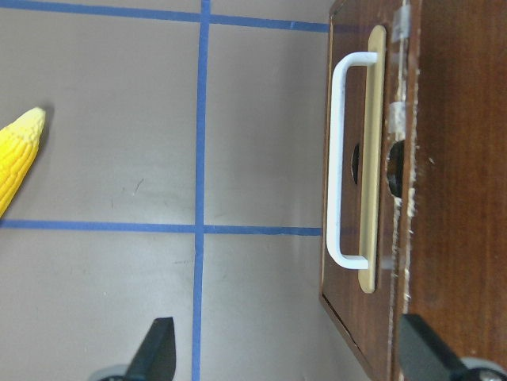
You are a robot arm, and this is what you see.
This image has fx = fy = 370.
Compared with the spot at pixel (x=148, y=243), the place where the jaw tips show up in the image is lower.
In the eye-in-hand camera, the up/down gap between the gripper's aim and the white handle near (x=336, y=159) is 6.7 centimetres up.
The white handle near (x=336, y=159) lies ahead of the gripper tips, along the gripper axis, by 15.0 centimetres.
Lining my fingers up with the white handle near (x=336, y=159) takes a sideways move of 5.3 centimetres right.
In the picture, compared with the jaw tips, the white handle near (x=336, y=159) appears higher.
